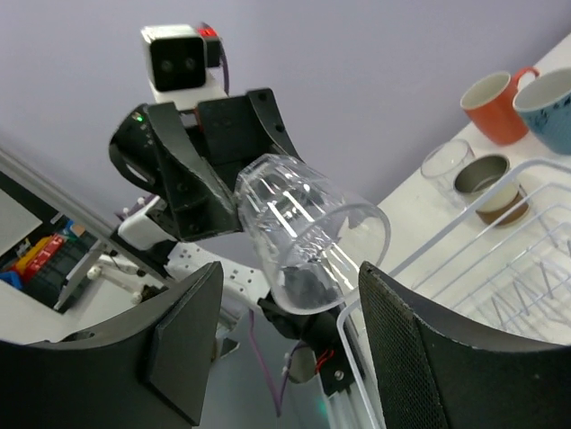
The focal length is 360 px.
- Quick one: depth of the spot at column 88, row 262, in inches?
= 41.1
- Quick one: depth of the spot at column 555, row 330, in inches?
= 14.2
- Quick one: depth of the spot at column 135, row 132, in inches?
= 12.5
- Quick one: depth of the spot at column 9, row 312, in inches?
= 97.1
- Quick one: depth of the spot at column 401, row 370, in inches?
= 3.4
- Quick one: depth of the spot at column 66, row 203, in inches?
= 27.9
